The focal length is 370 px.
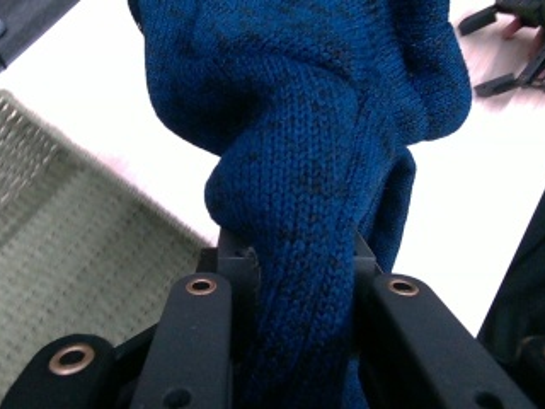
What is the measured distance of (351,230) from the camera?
0.08 m

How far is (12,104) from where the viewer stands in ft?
0.97

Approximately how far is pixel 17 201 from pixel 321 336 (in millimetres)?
403

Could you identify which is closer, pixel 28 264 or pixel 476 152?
pixel 28 264

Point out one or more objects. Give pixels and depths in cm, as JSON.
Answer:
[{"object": "knit", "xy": [304, 282], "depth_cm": 7.6}]

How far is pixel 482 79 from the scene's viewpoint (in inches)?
18.80

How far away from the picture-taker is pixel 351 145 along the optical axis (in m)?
0.09

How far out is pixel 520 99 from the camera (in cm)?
47.2

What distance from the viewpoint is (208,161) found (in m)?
0.41

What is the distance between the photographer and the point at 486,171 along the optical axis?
439 mm

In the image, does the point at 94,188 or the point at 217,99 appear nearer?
the point at 217,99

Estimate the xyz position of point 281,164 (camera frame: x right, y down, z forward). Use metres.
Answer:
(0.002, -0.009, 0.081)

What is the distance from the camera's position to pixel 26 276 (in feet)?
1.14

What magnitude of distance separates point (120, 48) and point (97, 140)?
128mm

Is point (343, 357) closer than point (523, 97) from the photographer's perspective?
Yes

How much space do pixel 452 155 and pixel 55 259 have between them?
0.45m

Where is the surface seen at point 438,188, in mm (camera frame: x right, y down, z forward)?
(185, -18, 426)

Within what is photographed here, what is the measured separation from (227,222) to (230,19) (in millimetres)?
49
